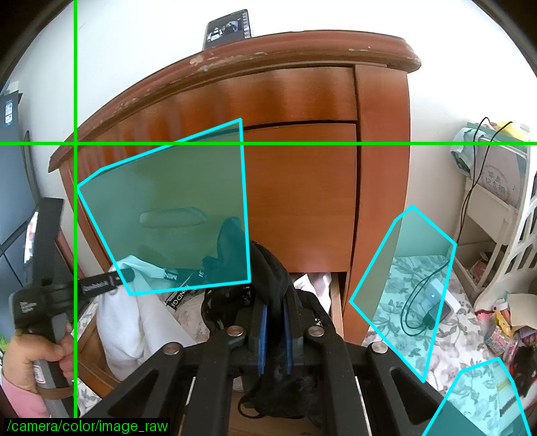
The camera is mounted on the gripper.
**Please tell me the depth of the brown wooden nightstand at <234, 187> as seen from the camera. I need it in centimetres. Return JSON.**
{"result_cm": 17.8}

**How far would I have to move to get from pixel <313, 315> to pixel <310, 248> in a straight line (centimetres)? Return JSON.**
{"result_cm": 10.8}

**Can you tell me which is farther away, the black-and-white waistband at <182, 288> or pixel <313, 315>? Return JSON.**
{"result": "black-and-white waistband at <182, 288>"}

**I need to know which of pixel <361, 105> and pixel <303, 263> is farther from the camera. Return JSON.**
{"result": "pixel <303, 263>"}

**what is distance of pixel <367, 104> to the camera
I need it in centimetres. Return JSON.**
{"result_cm": 12.1}

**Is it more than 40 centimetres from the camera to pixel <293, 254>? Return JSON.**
{"result": false}

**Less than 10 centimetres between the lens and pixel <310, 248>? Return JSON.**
{"result": false}

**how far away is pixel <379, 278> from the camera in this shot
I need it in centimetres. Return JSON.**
{"result_cm": 20.9}

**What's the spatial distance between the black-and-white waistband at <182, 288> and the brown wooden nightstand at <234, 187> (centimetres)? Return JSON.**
{"result_cm": 16.0}

